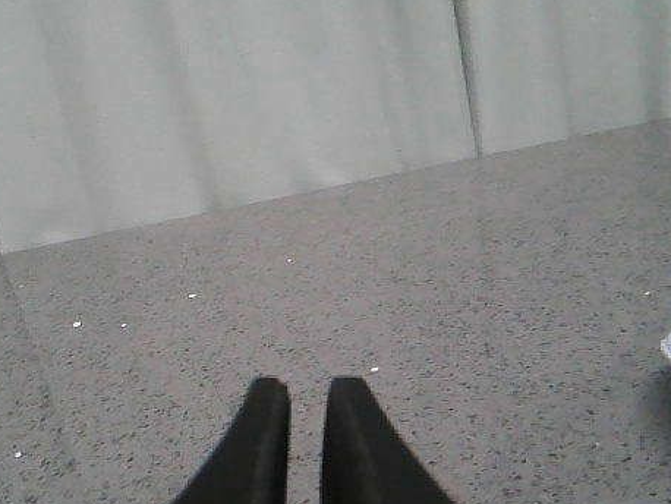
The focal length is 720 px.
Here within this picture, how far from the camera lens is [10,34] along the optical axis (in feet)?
1.796

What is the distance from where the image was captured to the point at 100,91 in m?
0.580

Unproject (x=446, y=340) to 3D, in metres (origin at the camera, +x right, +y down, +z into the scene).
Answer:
(0.055, 0.044, 0.364)

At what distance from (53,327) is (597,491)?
333 millimetres

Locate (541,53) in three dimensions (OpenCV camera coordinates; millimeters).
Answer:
(188, -182, 665)

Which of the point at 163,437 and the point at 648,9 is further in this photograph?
the point at 648,9

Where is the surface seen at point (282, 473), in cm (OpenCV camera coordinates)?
(-0.7, 2.8, 9.2)

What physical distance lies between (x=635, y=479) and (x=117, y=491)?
0.193 meters

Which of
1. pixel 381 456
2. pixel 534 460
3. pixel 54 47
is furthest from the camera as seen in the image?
pixel 54 47

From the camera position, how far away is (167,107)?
604mm

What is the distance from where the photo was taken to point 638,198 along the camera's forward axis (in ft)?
1.679

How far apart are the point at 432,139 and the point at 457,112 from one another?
3.4cm

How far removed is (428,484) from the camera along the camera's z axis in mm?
84

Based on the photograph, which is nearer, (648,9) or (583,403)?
(583,403)

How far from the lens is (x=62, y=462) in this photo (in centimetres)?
31.5

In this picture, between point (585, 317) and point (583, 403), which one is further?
point (585, 317)

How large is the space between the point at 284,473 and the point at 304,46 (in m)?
0.556

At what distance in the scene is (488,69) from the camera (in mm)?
656

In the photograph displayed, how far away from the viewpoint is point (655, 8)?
2.228 feet

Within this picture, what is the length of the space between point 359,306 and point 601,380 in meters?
0.142

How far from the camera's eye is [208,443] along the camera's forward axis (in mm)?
312

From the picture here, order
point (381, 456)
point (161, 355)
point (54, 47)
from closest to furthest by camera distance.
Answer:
point (381, 456) < point (161, 355) < point (54, 47)

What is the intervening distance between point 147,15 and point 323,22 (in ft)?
0.479
